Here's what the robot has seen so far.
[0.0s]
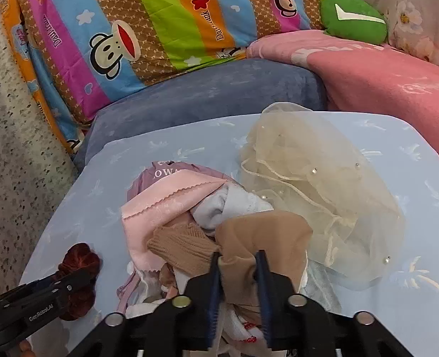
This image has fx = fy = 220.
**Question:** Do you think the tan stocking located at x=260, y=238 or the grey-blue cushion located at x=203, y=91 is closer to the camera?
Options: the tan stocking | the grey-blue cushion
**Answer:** the tan stocking

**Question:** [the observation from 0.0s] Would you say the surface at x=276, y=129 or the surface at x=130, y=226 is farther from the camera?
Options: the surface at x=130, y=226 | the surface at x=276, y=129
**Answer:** the surface at x=276, y=129

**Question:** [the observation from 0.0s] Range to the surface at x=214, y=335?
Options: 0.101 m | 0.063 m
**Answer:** 0.063 m

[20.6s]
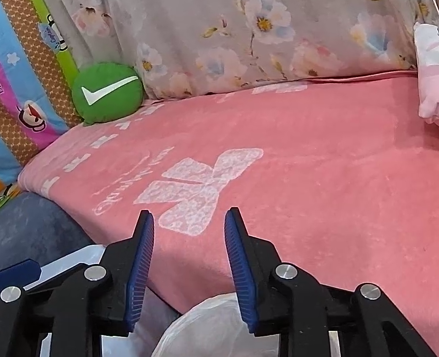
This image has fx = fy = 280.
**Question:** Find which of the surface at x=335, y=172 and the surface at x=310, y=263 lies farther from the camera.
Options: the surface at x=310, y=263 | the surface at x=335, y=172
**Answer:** the surface at x=335, y=172

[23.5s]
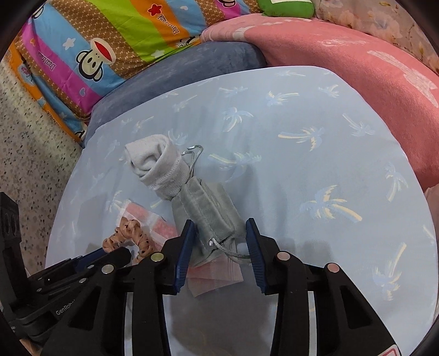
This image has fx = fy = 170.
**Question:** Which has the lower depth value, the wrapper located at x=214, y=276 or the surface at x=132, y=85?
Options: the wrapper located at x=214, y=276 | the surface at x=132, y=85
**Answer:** the wrapper located at x=214, y=276

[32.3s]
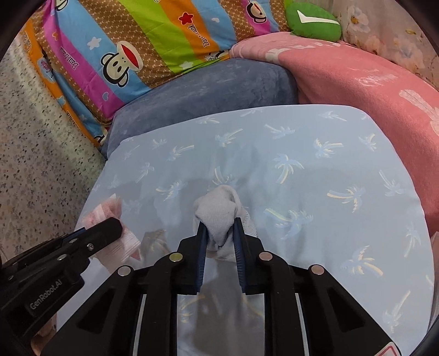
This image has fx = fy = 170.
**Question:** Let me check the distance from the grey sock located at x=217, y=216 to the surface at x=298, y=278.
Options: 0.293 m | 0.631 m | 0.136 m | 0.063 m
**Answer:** 0.063 m

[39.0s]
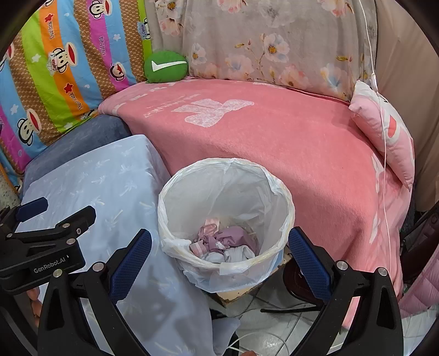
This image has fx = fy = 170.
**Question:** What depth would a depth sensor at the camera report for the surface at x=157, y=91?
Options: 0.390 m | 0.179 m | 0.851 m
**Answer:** 0.851 m

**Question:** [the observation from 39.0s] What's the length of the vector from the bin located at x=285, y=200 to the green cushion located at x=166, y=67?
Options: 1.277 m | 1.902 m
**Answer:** 1.277 m

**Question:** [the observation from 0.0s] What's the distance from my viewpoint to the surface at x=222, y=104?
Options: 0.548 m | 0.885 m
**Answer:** 0.548 m

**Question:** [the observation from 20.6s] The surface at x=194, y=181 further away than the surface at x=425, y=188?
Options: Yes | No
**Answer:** Yes

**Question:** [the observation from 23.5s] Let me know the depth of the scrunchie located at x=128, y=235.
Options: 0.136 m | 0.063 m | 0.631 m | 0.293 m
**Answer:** 0.136 m

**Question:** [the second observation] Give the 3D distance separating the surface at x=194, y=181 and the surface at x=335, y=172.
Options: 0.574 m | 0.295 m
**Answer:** 0.295 m

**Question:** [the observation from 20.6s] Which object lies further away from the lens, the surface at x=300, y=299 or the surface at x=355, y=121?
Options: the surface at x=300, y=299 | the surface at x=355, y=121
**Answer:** the surface at x=355, y=121

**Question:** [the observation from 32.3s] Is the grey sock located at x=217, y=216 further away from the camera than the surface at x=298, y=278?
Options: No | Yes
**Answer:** Yes

